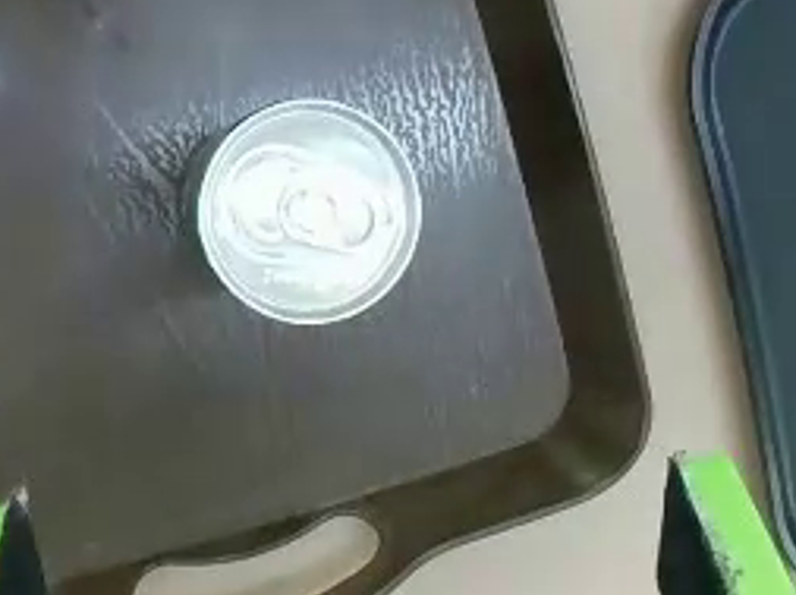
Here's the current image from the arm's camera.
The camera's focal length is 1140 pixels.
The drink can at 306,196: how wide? 5.0 centimetres
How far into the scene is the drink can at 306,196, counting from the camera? 26.0 centimetres
